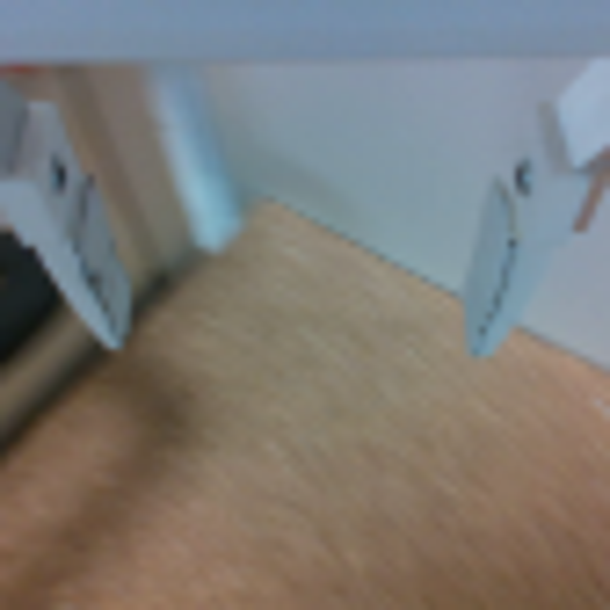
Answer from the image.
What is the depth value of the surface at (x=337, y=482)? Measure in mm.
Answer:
407 mm, roughly.
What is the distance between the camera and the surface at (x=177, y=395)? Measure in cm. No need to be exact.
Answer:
44 cm or so.
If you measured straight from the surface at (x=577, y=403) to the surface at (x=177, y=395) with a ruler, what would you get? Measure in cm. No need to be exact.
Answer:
roughly 22 cm
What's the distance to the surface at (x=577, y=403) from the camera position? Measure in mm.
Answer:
Close to 416 mm.
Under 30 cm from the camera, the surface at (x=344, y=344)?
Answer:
no
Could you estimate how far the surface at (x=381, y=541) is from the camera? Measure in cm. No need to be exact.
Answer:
Depth: 39 cm.
